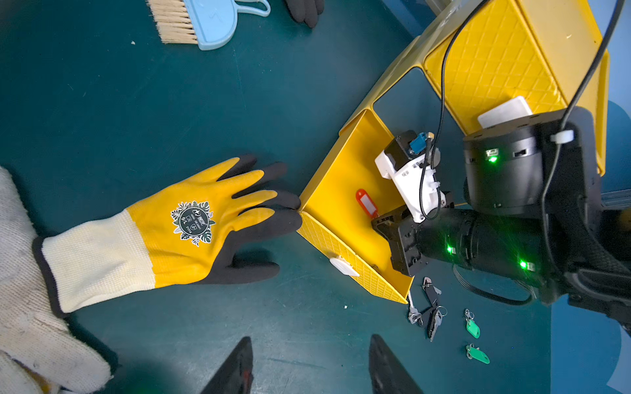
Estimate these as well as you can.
Prompt: Which way, left or right, should the pulled-out yellow plastic drawer near 334,212 be dragged across the image to reach the yellow glove near 178,235?
[A] right [B] left
Response: [B]

Prompt: Which is it for the yellow glove near 178,235 to reach the pulled-out yellow plastic drawer near 334,212: farther from the camera, or closer to it?
[A] farther [B] closer
Response: [A]

